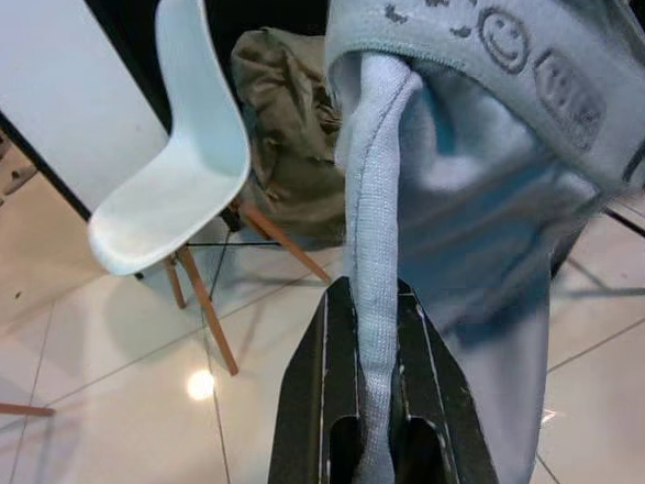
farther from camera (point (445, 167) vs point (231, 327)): point (231, 327)
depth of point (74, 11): 981mm
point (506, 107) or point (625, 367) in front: point (506, 107)
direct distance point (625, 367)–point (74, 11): 1375mm
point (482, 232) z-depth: 139mm
